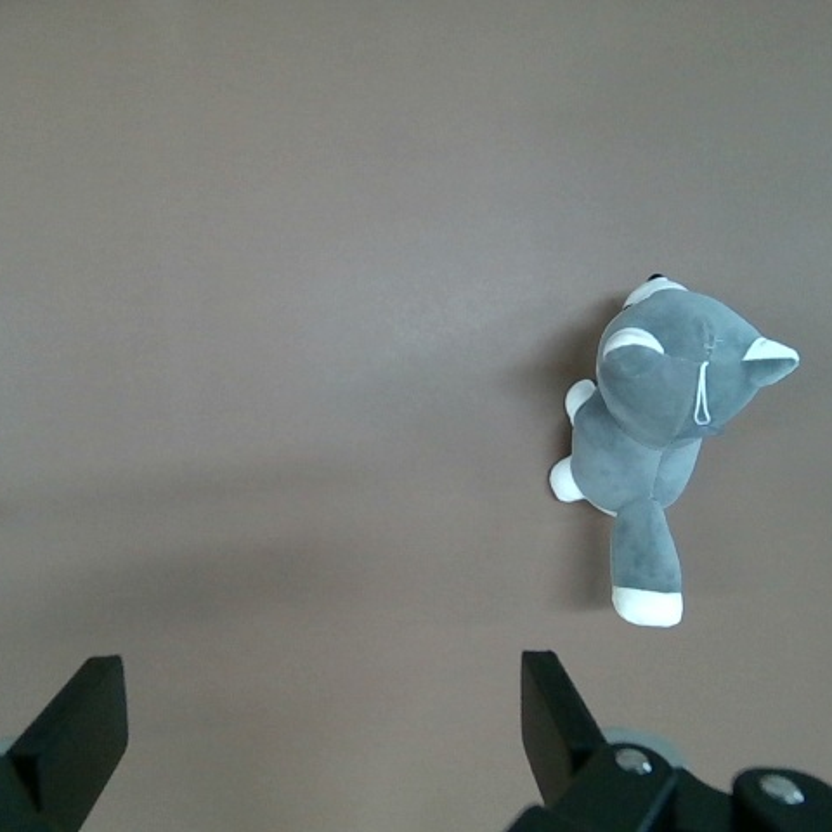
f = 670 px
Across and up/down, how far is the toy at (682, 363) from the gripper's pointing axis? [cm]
right by 23.5, up by 6.3
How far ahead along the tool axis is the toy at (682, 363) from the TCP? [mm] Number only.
313
